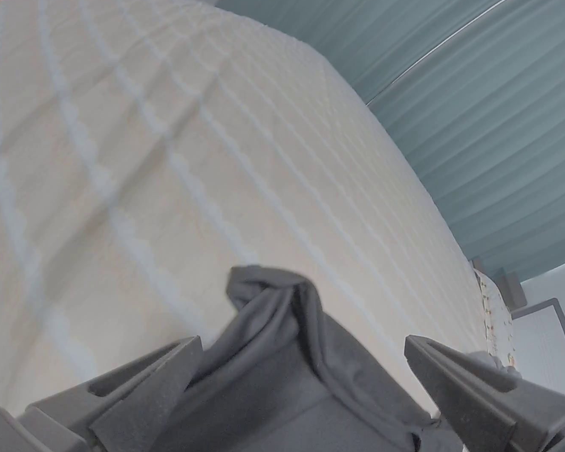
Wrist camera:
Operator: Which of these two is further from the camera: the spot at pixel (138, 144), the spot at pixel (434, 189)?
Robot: The spot at pixel (434, 189).
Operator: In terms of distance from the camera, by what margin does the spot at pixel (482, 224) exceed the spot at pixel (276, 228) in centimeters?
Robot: Approx. 89.6 cm.
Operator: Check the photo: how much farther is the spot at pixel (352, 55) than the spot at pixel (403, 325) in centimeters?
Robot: Approx. 85.3 cm.
